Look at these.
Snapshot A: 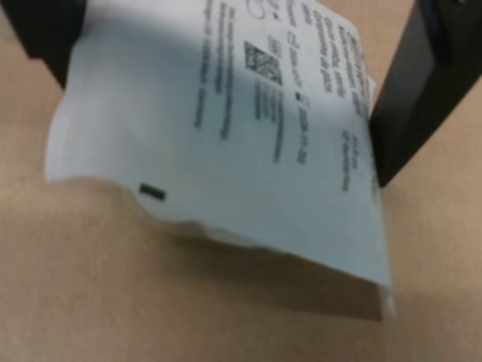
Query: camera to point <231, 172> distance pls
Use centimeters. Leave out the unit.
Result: 9.0
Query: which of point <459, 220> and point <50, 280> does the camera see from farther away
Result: point <459, 220>
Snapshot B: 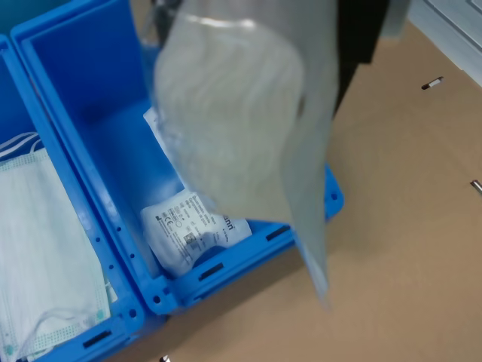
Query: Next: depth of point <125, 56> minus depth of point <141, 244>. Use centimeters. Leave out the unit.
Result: 8.9
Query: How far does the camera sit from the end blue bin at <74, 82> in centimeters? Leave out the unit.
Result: 41.5
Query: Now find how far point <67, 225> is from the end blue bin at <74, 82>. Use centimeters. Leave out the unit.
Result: 12.6
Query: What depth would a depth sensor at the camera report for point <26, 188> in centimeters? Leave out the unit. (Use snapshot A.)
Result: 11.4
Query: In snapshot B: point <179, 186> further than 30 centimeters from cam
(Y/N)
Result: Y
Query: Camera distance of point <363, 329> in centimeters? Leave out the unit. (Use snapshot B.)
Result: 37.8
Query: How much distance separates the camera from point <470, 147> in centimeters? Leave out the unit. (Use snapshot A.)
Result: 14.2
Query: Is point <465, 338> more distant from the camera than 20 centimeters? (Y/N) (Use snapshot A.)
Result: N
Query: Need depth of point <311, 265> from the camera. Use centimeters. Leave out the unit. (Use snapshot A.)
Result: 11.6
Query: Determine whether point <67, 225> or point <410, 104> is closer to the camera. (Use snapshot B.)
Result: point <67, 225>
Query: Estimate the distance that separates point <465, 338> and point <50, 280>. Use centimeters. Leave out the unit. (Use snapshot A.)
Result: 9.9
